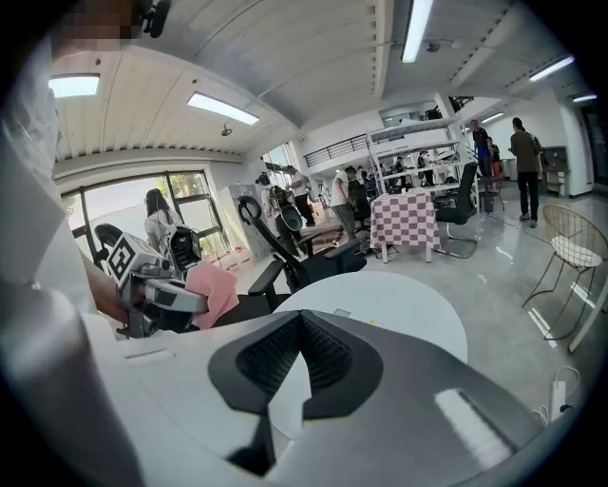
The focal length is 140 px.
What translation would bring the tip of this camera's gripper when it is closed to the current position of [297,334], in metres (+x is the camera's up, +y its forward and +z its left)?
(-0.018, -0.009, -0.003)

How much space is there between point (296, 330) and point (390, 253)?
203.5 cm

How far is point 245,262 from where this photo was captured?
3145mm

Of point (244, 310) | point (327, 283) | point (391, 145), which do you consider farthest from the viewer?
point (391, 145)

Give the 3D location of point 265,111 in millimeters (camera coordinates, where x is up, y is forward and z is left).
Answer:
(2428, 2102, 715)

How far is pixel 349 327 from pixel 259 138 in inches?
162.54

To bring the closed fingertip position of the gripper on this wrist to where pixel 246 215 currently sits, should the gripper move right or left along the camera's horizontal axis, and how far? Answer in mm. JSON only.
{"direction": "left", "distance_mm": 387}

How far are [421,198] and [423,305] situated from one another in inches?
52.21

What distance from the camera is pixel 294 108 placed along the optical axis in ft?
7.520

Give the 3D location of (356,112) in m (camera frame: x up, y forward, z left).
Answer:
(2.740, 2.345, -1.140)

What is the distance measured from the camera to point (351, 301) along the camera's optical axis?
0.382m

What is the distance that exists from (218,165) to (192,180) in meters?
0.720

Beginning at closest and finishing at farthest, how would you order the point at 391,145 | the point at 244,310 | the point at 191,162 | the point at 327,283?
the point at 327,283 → the point at 244,310 → the point at 191,162 → the point at 391,145

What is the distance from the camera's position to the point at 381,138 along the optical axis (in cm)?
231.2

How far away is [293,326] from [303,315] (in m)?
0.011

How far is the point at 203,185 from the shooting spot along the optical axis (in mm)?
2940

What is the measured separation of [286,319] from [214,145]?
12.629 feet

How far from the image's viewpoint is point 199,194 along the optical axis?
2.822 m

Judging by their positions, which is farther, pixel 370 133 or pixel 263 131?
pixel 263 131

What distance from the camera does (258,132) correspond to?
109.61 inches

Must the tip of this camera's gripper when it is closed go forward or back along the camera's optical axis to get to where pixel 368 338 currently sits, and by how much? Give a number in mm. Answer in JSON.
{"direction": "back", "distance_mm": 41}

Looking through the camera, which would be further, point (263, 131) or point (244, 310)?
point (263, 131)

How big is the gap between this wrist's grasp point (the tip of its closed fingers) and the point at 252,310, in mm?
747

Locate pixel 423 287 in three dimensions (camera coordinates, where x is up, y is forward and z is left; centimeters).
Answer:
(-13.1, 31.7, -33.2)

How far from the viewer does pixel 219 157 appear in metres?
2.965

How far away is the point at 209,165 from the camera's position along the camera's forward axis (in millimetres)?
2800
